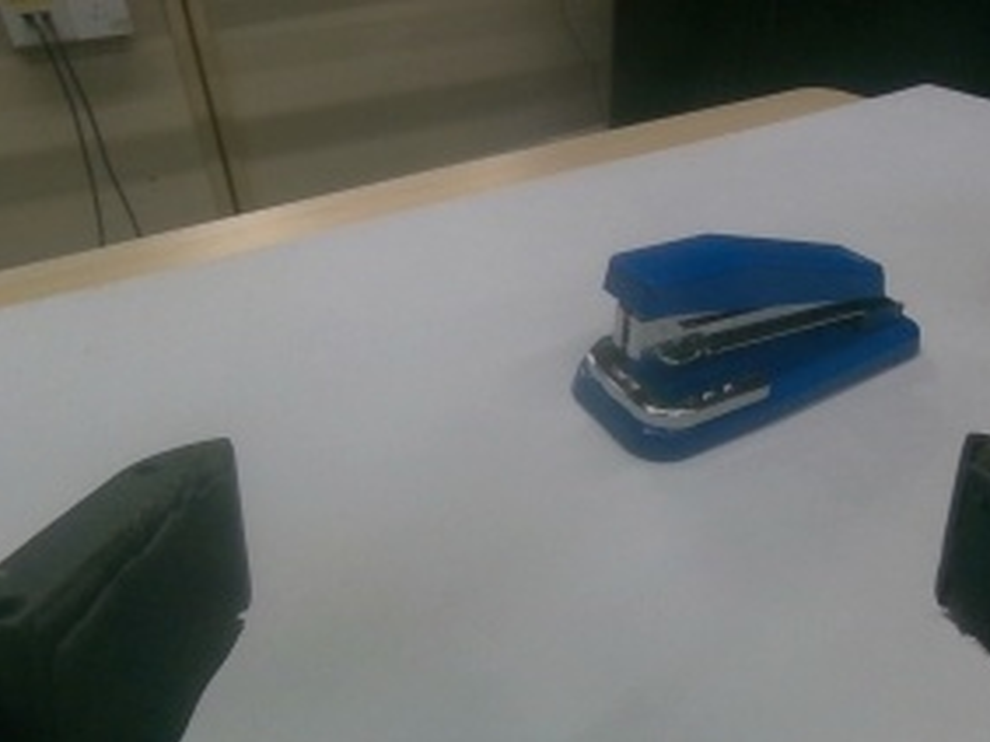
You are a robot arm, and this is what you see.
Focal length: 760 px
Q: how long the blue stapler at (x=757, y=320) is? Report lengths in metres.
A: 0.116
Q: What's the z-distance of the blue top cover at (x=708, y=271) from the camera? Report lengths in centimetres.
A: 23.8
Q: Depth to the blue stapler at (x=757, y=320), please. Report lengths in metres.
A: 0.266
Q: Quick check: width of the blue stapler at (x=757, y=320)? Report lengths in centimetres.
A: 6.7
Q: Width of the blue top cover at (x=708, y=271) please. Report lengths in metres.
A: 0.023
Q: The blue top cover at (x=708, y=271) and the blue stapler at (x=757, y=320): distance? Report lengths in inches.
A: 1.5
